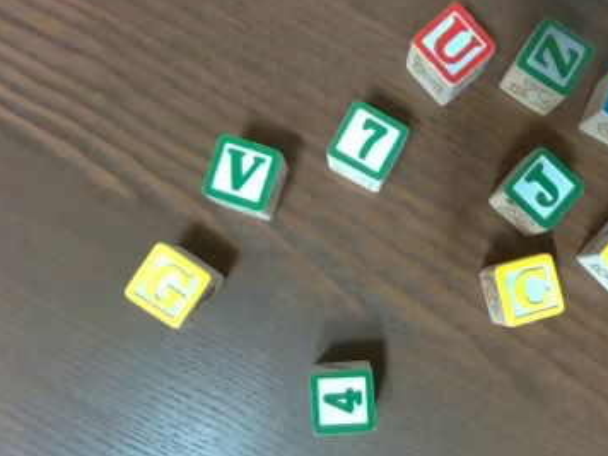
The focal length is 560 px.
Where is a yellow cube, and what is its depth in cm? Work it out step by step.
Location: (176, 282)
Opposite edges: (153, 315), (192, 257)
Size in pixels = √((192 − 153)² + (315 − 257)²) = 70 px
Actual size ≈ 3.3 cm
Depth = focal length × actual size ÷ size in pixels = 560 × 3.3 ÷ 70 = 26.4 cm
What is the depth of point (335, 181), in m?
0.292
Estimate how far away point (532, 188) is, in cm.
26.8
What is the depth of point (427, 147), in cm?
29.5
